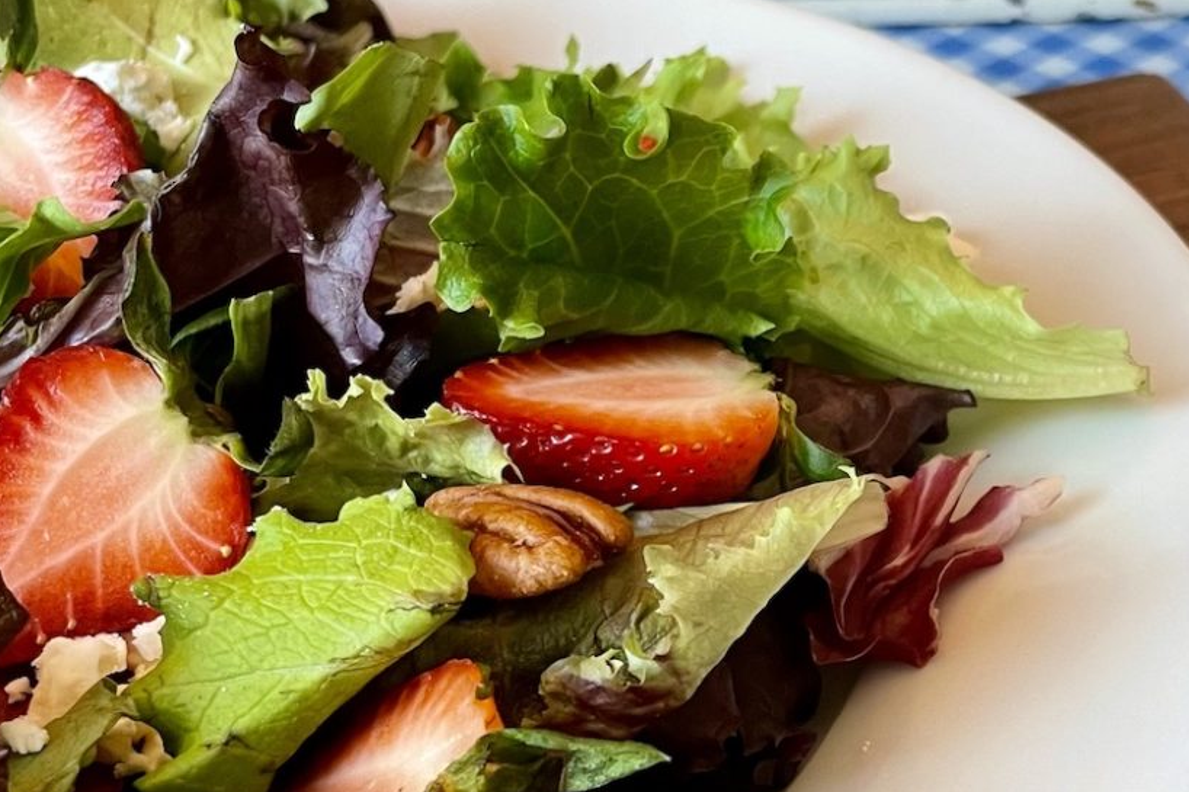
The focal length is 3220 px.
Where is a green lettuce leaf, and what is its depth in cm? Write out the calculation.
Pixel: (877, 257)
Endpoints: (608, 66), (1093, 397)
Apparent size = √((1093 − 608)² + (397 − 66)²) = 587 px
True size ≈ 6.3 cm
Distance = focal length × true size / apparent size = 3220 × 6.3 / 587 = 34.6 cm
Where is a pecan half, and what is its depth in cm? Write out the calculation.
Pixel: (529, 535)
Endpoints: (429, 509), (625, 545)
Apparent size = √((625 − 429)² + (545 − 509)²) = 199 px
True size ≈ 1.9 cm
Distance = focal length × true size / apparent size = 3220 × 1.9 / 199 = 30.7 cm
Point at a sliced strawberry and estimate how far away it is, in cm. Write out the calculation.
Pixel: (628, 417)
Endpoints: (442, 394), (774, 432)
Apparent size = √((774 − 442)² + (432 − 394)²) = 334 px
True size ≈ 3.3 cm
Distance = focal length × true size / apparent size = 3220 × 3.3 / 334 = 31.8 cm
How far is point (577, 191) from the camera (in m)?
0.326
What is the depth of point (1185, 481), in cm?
33.2
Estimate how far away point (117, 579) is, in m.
0.310
